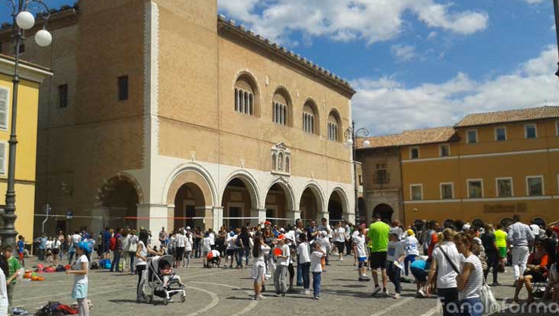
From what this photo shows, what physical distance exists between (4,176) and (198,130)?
9249 mm

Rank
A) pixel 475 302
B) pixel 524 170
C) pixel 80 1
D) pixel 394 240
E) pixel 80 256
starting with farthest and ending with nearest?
pixel 524 170, pixel 80 1, pixel 394 240, pixel 80 256, pixel 475 302

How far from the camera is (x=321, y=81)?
39.3m

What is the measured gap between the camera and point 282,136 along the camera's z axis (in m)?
33.8

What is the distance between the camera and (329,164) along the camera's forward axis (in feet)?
130

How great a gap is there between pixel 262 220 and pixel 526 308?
70.5 ft

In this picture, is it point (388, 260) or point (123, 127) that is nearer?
point (388, 260)

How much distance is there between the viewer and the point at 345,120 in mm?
42984

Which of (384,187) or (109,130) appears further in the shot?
(384,187)

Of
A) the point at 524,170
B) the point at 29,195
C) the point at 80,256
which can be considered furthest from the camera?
the point at 524,170

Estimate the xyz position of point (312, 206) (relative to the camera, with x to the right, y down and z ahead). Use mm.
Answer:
(2690, 3914, 40753)

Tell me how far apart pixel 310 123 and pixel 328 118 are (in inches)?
122

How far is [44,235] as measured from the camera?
22068 millimetres

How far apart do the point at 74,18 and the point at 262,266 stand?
67.6 feet

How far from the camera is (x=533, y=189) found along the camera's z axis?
139ft

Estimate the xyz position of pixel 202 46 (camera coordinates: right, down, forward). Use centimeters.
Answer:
(-417, -601, 2723)

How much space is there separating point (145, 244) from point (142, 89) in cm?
1120

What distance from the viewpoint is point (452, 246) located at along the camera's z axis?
295 inches

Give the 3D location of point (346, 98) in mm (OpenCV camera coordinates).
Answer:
(5724, -5075, 43361)

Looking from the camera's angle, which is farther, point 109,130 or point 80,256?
point 109,130

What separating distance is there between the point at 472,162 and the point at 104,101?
33187 mm

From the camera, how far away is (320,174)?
38.3 meters

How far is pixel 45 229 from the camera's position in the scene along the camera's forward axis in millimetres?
26001
